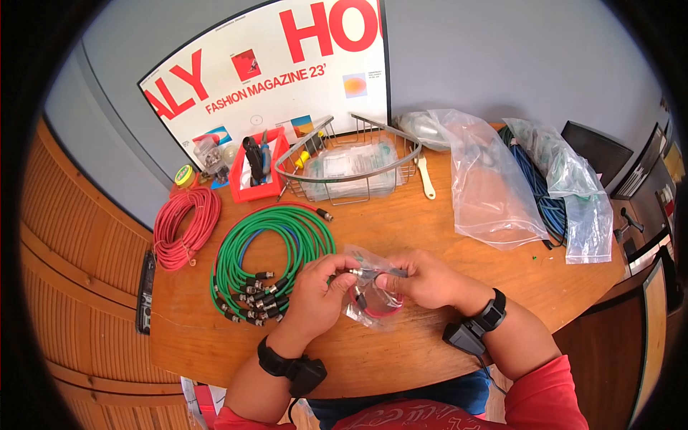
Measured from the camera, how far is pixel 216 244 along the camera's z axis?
0.456m

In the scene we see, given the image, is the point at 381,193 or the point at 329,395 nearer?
the point at 329,395

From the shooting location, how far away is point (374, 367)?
0.989 feet

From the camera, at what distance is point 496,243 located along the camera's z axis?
361 millimetres

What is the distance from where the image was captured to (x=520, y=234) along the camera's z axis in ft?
1.169

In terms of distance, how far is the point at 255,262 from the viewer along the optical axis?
16.35 inches

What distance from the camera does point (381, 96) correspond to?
0.452 m

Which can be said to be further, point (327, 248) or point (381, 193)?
point (381, 193)

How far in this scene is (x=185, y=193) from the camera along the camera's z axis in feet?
1.544

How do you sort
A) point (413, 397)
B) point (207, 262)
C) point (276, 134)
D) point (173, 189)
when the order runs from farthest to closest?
point (173, 189) > point (276, 134) > point (207, 262) > point (413, 397)

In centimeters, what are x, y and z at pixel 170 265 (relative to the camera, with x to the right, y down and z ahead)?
(-48.0, 8.7, 42.2)

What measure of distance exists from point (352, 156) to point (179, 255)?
475mm

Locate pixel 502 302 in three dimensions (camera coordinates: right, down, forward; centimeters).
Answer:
(20.2, 9.6, 23.9)

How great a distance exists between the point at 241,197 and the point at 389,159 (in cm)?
34.4

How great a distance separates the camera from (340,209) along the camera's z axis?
0.441m

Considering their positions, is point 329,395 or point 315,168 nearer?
point 329,395

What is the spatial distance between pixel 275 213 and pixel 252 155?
14.0 cm

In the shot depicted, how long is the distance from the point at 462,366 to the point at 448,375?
0.028 metres

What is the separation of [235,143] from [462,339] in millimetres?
651

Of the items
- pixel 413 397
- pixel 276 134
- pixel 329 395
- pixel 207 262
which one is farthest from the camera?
pixel 276 134

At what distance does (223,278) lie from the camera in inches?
15.68

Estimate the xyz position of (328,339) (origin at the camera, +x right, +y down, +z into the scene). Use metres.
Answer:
(-0.042, 0.178, 0.333)

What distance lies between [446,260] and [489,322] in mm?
152
